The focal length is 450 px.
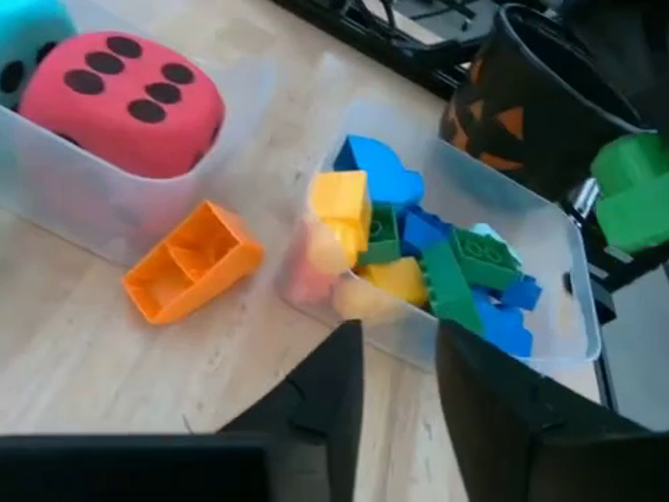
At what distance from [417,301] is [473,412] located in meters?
0.206

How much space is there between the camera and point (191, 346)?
0.813ft

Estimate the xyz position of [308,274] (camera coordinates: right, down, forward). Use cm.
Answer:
(-1.4, 1.3, 25.9)

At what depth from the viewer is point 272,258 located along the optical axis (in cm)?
30.6

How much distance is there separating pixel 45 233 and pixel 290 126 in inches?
8.40

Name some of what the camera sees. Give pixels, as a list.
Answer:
- clear box (560, 299)

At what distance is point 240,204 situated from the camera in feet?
1.056

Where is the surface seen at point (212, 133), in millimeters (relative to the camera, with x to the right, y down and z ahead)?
(-65, -63, 245)

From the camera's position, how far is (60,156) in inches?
7.83

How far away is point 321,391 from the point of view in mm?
70

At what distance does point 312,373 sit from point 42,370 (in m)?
0.193

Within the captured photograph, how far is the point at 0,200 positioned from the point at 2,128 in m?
0.065

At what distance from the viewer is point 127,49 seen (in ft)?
0.784

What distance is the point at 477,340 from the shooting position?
90mm

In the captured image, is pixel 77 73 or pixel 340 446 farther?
pixel 77 73

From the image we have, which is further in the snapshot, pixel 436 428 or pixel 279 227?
pixel 279 227

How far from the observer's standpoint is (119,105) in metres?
0.214

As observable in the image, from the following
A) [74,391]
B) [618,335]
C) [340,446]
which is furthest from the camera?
[618,335]
